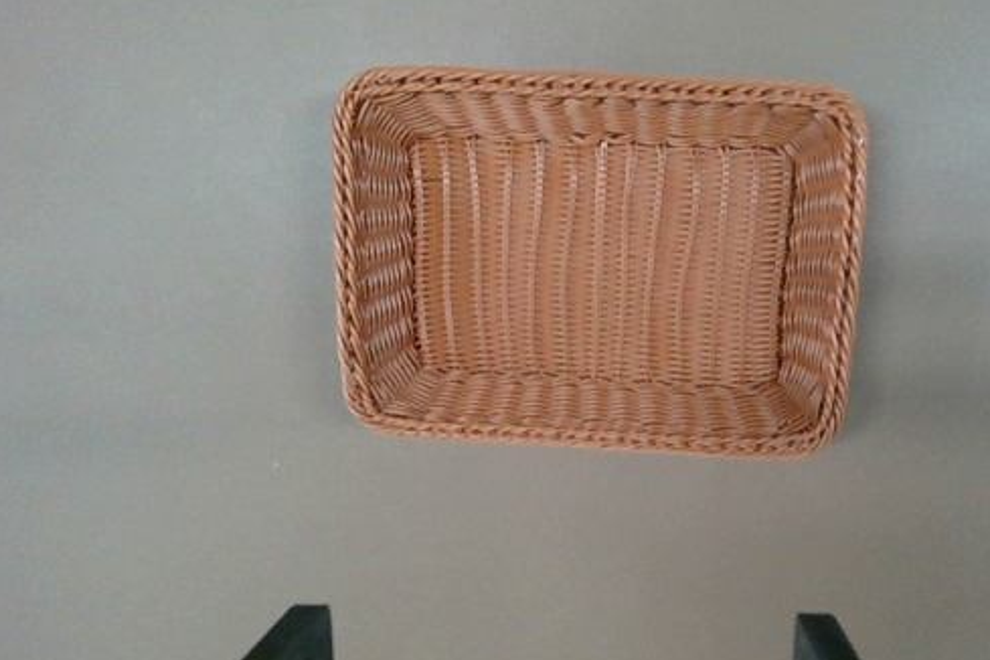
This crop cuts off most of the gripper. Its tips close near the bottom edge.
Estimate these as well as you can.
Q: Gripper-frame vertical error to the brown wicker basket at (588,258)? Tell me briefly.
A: Move the gripper 99 millimetres up.
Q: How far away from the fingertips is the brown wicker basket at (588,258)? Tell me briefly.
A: That's about 429 millimetres.
